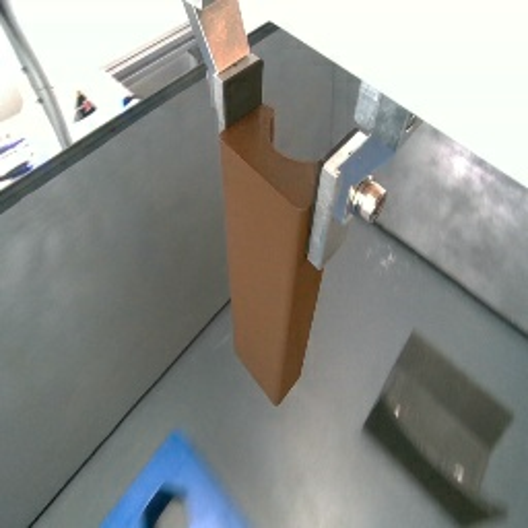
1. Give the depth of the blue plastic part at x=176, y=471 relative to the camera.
~30.8 cm
